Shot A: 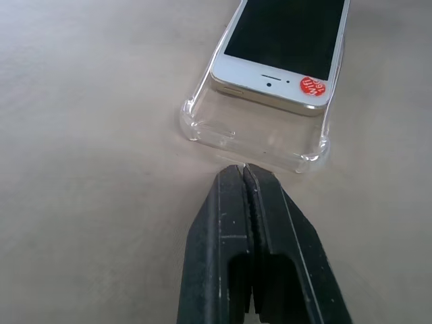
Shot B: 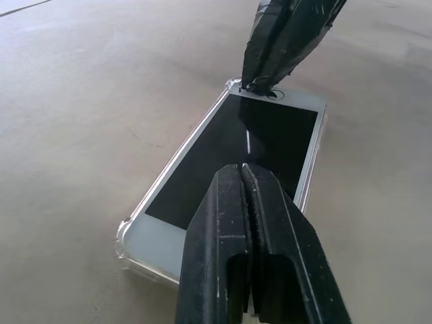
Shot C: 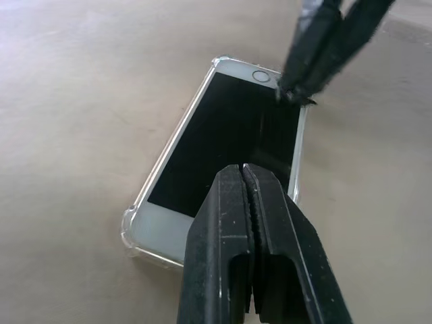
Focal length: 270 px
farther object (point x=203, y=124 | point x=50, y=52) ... point x=50, y=52
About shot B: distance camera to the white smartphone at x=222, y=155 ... 0.12m
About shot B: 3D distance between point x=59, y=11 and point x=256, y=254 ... 0.26m
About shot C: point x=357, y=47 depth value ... 0.12m
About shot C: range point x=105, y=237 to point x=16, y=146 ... 0.06m
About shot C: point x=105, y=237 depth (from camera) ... 0.10m
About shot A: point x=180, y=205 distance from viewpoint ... 0.10m
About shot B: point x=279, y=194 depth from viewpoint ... 0.07m
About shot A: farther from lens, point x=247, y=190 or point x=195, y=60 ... point x=195, y=60
